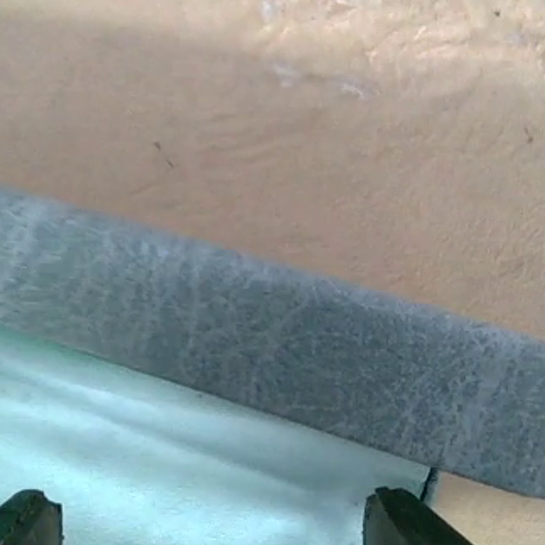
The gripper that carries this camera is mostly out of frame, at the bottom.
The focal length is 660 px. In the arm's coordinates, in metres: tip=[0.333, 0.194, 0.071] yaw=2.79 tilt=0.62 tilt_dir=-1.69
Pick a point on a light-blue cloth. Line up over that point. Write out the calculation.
Light-blue cloth: pixel (215, 513)
Spot straight below the gripper: (256, 482)
Offset right in the image ≈ -0.010 m
Offset up in the image ≈ -0.008 m
Image right, in the arm's axes = (cos(yaw), sin(yaw)) = (cos(2.79), sin(2.79)) = (-0.939, 0.344)
Image up, in the arm's axes = (-sin(yaw), cos(yaw)) = (-0.344, -0.939)
Move = offset right · image right + offset up · image up = -0.010 · (-0.939, 0.344) + (-0.008) · (-0.344, -0.939) = (0.012, 0.004) m
Goal = tip + move = (0.333, 0.194) + (0.012, 0.004) = (0.345, 0.198) m
Distance to move = √(0.012² + 0.004²) = 0.013 m
Lined up before the move (within 0.02 m)? 0.013 < 0.02, so yes
